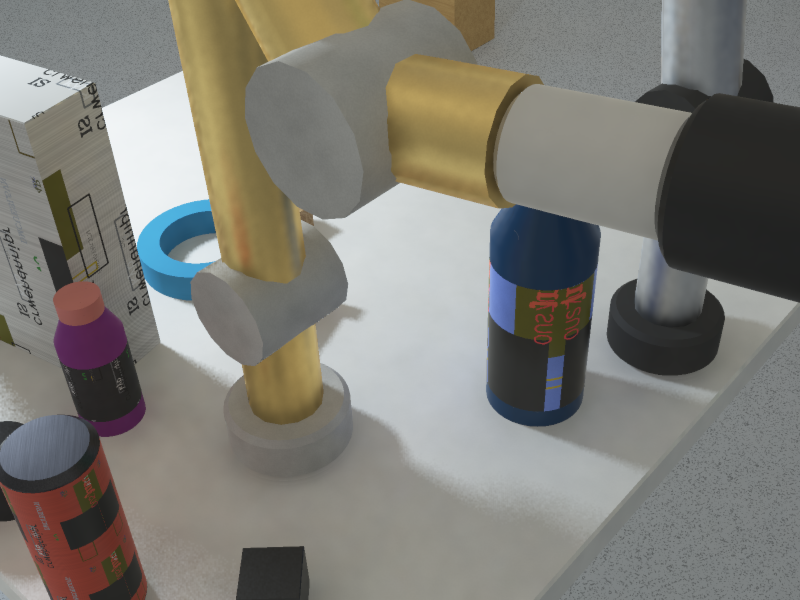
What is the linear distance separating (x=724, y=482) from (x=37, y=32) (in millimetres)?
2202

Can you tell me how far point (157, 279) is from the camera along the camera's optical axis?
32.03 inches

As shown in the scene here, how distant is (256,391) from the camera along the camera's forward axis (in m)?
0.642

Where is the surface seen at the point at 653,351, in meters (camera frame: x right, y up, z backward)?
(0.180, -0.037, -0.710)

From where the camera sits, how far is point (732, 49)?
589 mm

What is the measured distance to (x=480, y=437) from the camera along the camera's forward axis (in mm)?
686

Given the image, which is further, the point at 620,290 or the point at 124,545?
the point at 620,290

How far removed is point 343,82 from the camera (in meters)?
0.361

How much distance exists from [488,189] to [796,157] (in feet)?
0.350

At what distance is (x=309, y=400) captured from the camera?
0.651m

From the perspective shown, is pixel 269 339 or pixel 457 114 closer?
pixel 457 114

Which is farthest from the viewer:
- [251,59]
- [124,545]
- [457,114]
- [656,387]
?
[656,387]

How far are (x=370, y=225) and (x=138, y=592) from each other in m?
0.407

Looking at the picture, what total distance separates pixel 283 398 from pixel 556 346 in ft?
0.587

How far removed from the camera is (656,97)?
2.001 ft

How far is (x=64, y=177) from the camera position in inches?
25.06

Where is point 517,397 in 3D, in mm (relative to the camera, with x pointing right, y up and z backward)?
(80, -66, -679)
